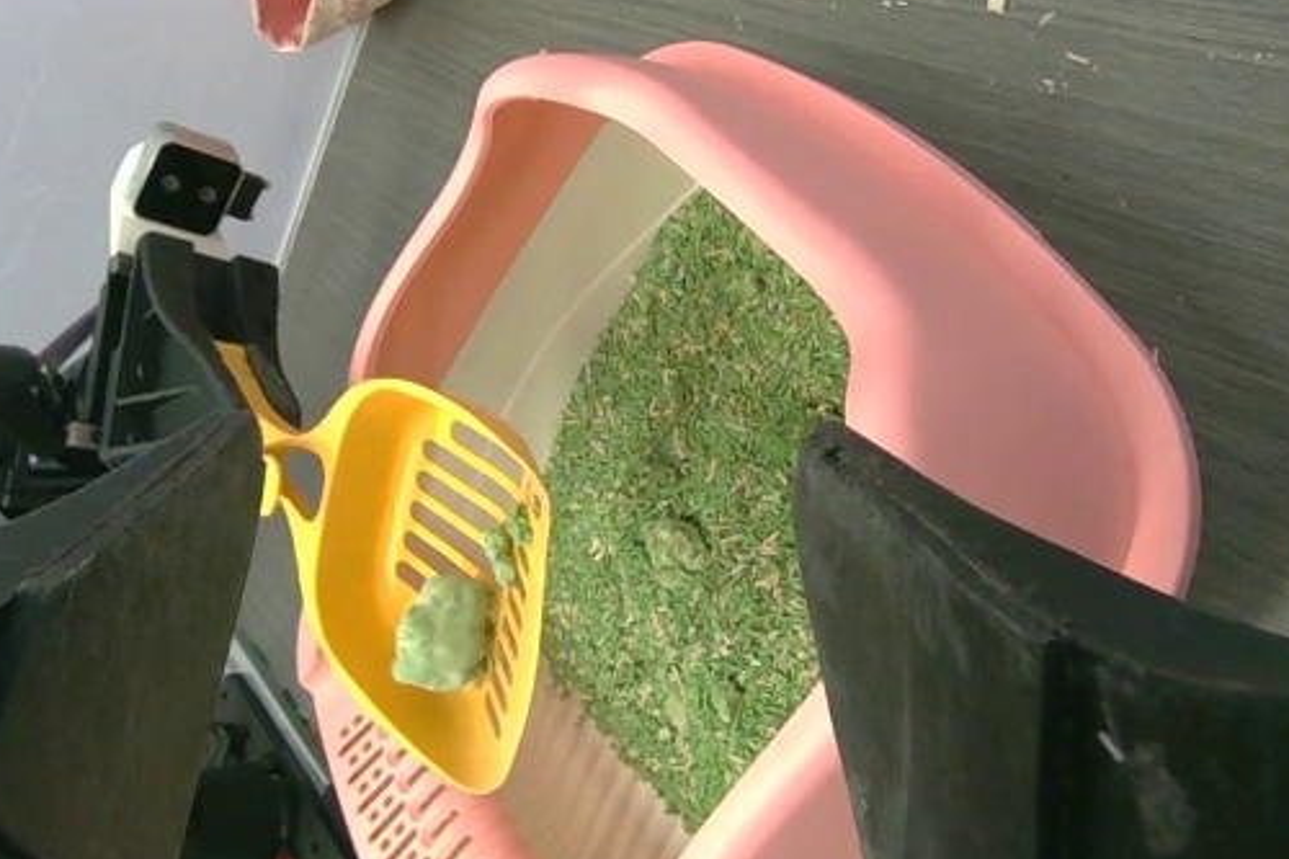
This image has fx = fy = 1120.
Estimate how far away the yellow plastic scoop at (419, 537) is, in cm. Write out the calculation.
Physical span: about 12.3 cm
Edge pixels: (360, 384), (510, 769)
Span in the image = sqrt((510 - 360)^2 + (769 - 384)^2) = 413 px
Distance from the camera = focal length * physical span / span in the image = 1120 * 12.3 / 413 = 33.4 cm
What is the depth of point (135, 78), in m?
0.769
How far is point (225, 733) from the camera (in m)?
0.690
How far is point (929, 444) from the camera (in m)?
0.245
